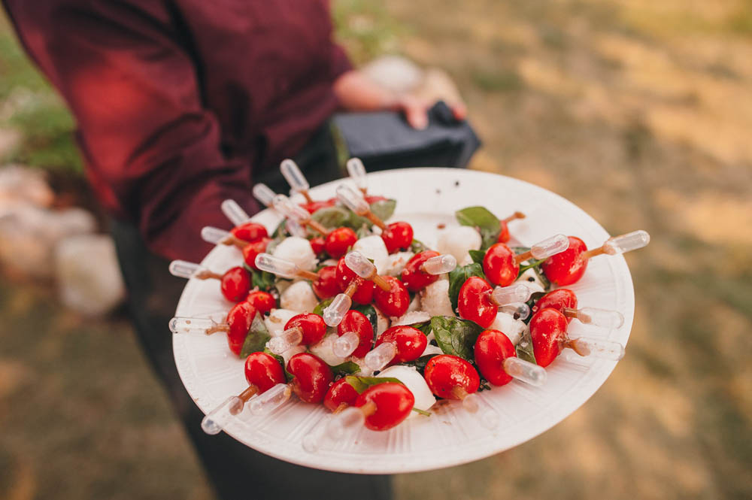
> To grasp the red cherry tomato at 547,334, what opening width is needed? Give it in cm. Leave out the unit.
2.4
> The appetizer platter — how long is it? Give it in cm. Leave out the unit.
32.3
> Identify the one closer to the camera: the appetizer platter or the white rock at 89,274.
appetizer platter
